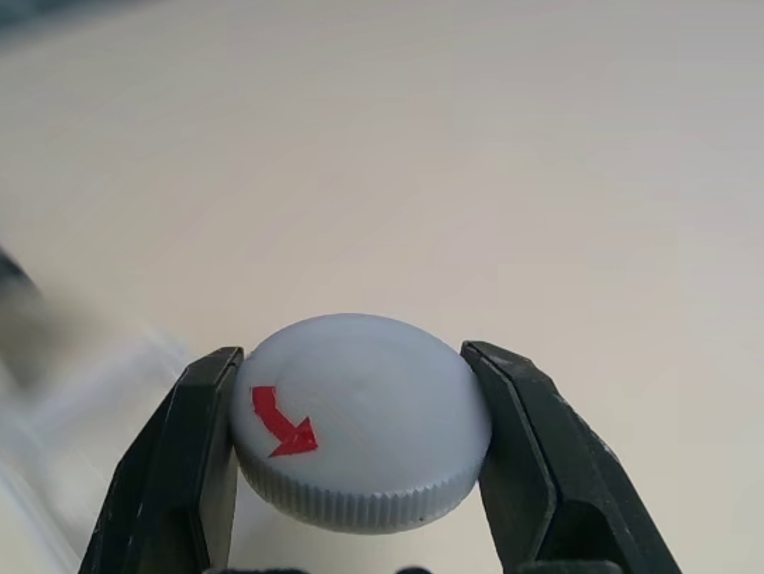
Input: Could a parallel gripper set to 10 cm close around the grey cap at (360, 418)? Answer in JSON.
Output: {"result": true}
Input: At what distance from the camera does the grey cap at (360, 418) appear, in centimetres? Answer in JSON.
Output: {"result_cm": 10.3}
